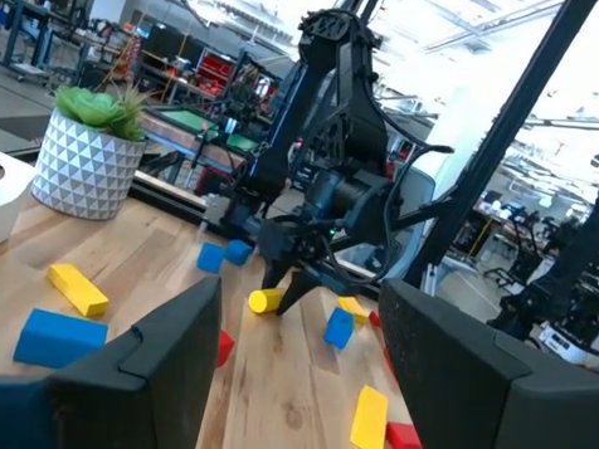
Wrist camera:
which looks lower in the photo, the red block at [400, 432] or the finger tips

The red block at [400, 432] is lower in the photo.

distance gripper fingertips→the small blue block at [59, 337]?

That's about 275 mm.

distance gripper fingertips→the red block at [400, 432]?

That's about 381 mm.

